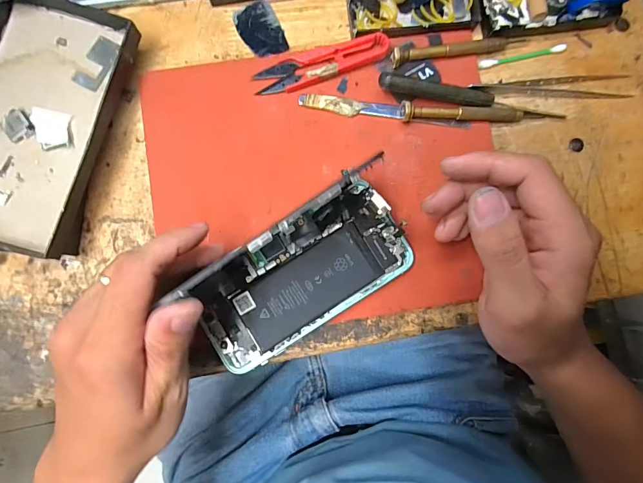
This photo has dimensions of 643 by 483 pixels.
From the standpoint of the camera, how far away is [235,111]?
10.78 inches

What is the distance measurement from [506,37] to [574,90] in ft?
0.22

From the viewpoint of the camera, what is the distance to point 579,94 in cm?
28.6

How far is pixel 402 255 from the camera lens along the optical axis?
26.4 centimetres

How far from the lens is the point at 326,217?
0.26m

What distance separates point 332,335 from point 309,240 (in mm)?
70

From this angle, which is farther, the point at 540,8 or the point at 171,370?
the point at 540,8

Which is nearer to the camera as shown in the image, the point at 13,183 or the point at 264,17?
the point at 13,183

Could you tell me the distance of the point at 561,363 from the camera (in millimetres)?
216

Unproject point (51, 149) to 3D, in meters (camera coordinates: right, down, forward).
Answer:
(-0.184, -0.063, 0.253)

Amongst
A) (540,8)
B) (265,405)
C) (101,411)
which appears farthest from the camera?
(265,405)

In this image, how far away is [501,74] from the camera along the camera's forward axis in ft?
0.94

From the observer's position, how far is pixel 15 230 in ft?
0.81

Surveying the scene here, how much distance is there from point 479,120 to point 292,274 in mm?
179

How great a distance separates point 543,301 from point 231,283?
0.19 m

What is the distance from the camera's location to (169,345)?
18.3cm

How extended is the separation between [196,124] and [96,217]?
3.90 inches

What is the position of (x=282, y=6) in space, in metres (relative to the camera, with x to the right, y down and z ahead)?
(-0.030, -0.181, 0.287)

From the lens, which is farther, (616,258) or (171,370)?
(616,258)

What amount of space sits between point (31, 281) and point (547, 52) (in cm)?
41.9

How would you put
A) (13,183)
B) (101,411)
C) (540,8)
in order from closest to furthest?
(101,411), (13,183), (540,8)

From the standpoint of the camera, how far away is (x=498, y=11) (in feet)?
0.94

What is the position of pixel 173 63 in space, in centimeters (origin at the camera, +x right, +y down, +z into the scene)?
(-11.2, -13.4, 28.1)
